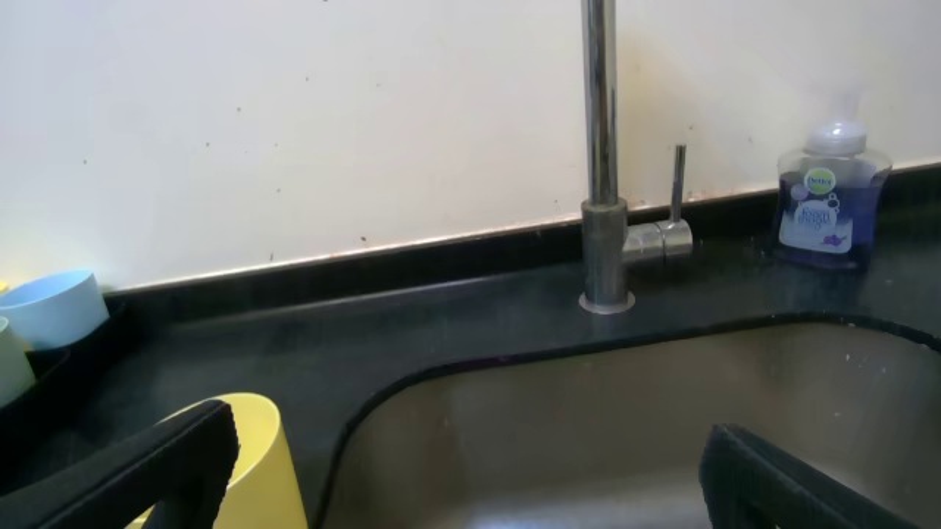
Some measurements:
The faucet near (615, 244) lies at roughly 40.4 cm from the camera.
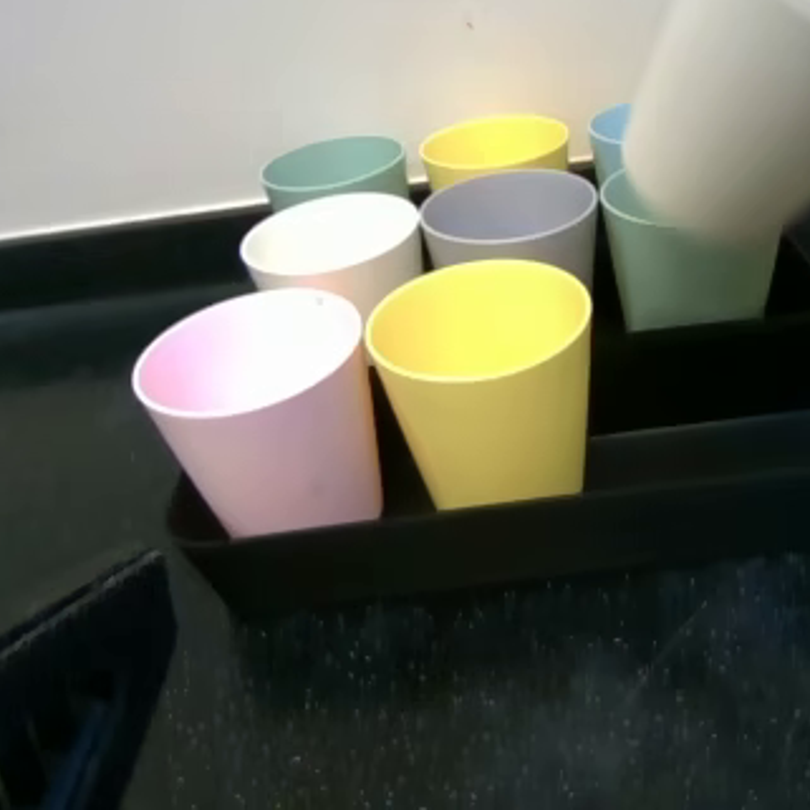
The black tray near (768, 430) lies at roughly 33.0 cm from the camera.
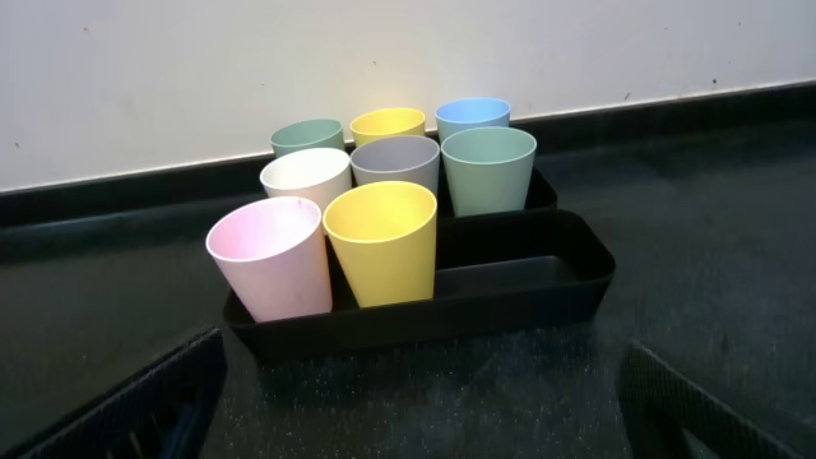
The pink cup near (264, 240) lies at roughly 28.9 cm from the camera.
